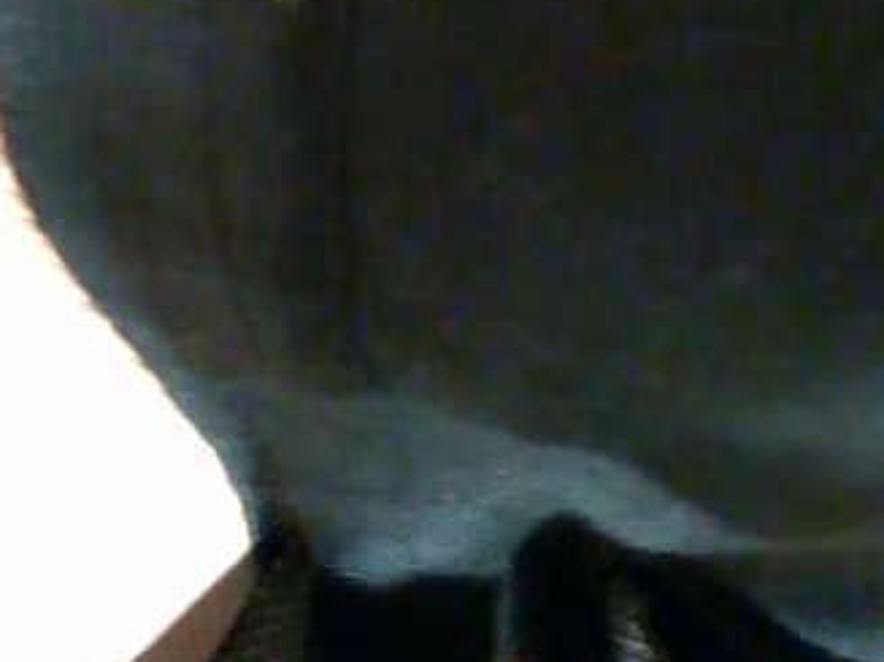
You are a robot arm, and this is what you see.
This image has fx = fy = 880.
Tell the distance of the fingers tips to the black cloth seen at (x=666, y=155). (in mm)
54 millimetres
